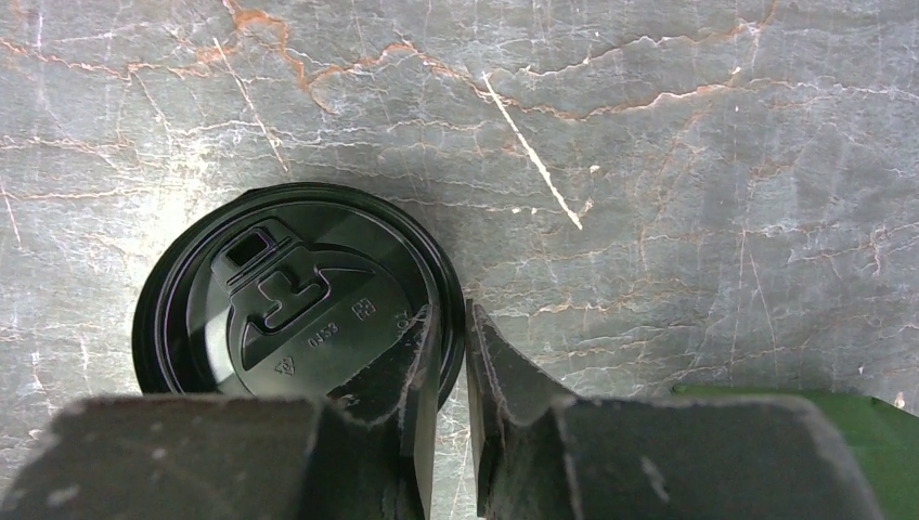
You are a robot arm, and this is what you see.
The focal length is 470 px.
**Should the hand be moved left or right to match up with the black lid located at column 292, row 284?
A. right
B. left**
B. left

